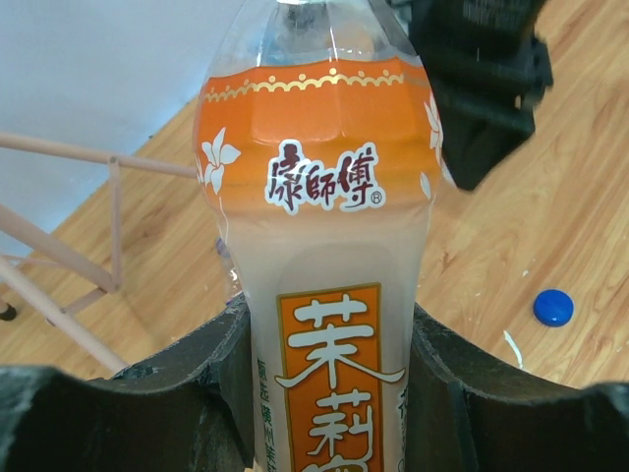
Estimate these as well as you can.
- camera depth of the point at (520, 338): 13.8 inches.
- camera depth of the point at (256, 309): 3.5 inches.
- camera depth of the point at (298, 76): 3.1 inches.
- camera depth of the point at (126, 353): 18.9 inches.
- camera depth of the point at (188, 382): 2.6 inches.
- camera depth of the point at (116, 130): 26.1 inches.
